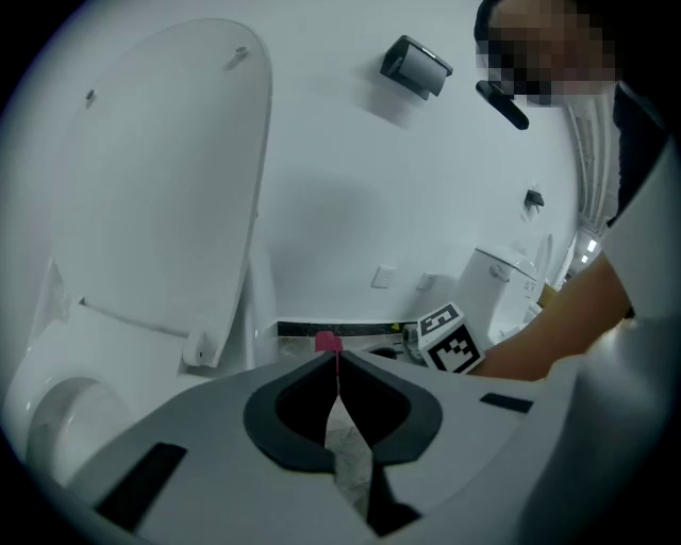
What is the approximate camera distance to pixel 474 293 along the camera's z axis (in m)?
0.465

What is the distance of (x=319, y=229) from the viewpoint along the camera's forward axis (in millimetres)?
487

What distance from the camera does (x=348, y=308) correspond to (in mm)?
680

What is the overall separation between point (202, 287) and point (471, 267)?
28.22 inches

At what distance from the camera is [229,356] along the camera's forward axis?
142mm

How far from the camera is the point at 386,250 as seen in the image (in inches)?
22.60

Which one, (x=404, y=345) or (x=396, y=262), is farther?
(x=396, y=262)

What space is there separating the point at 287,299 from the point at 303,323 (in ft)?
0.457

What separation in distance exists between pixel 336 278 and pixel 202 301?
0.482 m

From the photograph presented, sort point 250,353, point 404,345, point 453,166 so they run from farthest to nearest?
point 453,166 > point 404,345 > point 250,353

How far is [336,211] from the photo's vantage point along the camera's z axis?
1.535 ft

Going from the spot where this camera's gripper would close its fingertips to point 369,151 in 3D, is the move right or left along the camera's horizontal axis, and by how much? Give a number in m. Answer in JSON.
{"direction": "right", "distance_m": 0.084}

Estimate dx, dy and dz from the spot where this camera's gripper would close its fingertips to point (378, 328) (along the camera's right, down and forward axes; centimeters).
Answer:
(20.3, 23.9, 68.2)

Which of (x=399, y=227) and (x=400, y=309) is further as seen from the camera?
(x=400, y=309)

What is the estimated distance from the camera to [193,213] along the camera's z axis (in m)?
0.107

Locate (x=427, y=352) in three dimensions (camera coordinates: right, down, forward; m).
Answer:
(0.099, 0.089, 0.152)

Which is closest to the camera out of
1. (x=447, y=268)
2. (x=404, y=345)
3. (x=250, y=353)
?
(x=250, y=353)

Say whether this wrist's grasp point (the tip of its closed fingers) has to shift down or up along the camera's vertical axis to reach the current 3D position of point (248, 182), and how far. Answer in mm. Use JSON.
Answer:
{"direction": "up", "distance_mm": 122}

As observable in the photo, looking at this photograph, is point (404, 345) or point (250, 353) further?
point (404, 345)

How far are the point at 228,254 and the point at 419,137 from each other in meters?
0.599

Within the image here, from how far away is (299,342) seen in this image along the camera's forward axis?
2.220 ft

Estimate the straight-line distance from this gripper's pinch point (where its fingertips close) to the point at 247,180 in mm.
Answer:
146

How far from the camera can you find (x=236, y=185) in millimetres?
105

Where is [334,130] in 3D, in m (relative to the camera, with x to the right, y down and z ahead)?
(-0.007, -0.377, 0.345)

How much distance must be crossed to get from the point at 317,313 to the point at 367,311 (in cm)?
22.8

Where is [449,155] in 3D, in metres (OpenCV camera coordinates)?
(0.395, -0.411, 0.425)

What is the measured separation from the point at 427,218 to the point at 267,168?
1.816 feet
